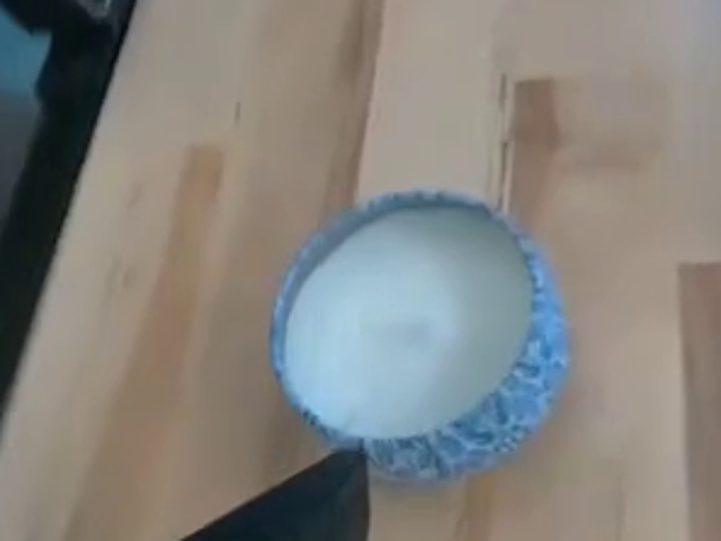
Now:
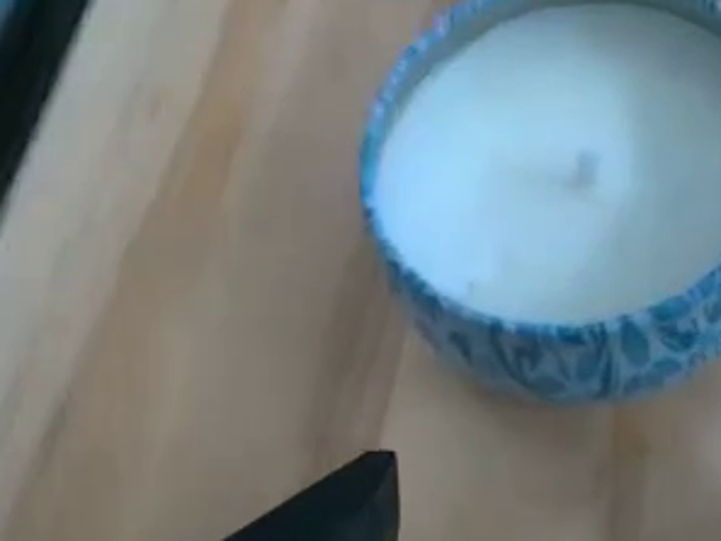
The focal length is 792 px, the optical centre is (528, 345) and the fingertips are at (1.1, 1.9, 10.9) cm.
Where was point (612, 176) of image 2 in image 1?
[436, 333]
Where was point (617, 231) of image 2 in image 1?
[440, 371]
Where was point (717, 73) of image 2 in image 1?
[500, 258]
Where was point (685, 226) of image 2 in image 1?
[478, 367]
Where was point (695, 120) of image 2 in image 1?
[486, 291]
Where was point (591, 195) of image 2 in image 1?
[423, 348]
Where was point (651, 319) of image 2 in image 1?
[453, 428]
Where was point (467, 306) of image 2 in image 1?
[343, 432]
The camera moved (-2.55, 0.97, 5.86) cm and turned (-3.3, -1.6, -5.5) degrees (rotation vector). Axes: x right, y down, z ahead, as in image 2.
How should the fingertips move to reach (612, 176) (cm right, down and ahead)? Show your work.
Same point in image 1: (436, 333)
Lens distortion: small
With the camera's turn undone = (436, 333) rotated by (3.3, 1.6, 5.5) degrees = (462, 280)
Disparity in x = 462 - 612 = -150 px
Pixels from centre = 462 - 528 = -66 px
Depth = (focal length * move right - pixels from centre * move ahead) / disparity = (792 * (-2.55) - (-66) * 5.86) / (-150) = (-2019.6 - (-386.76)) / (-150) = -1632.84 / (-150) = 10.9 cm
Right of the camera = (x - centre x) * depth / focal length = (612 - 528) * 10.9 / 792 = 1.2 cm
Down from the camera = (y - centre y) * depth / focal length = (176 - 345) * 10.9 / 792 = -2.3 cm
Offset = (right, down, depth) - fingertips = (1.2, -2.3, 10.9) - (1.1, 1.9, 10.9) = (0.1, -4.2, 0.0) cm
Would closing now pinch that exact spot? no
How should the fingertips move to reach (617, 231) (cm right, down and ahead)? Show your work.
Same point in image 1: (440, 371)
Lens distortion: small
With the camera's turn undone = (440, 371) rotated by (3.3, 1.6, 5.5) degrees = (462, 318)
Disparity in x = 462 - 617 = -155 px
Pixels from centre = 462 - 528 = -66 px
Depth = (focal length * move right - pixels from centre * move ahead) / disparity = (792 * (-2.55) - (-66) * 5.86) / (-155) = (-2019.6 - (-386.76)) / (-155) = -1632.84 / (-155) = 10.5 cm
Right of the camera = (x - centre x) * depth / focal length = (617 - 528) * 10.5 / 792 = 1.2 cm
Down from the camera = (y - centre y) * depth / focal length = (231 - 345) * 10.5 / 792 = -1.5 cm
Offset = (right, down, depth) - fingertips = (1.2, -1.5, 10.5) - (1.1, 1.9, 10.9) = (0.1, -3.4, -0.4) cm
Would closing now pinch that exact spot? no
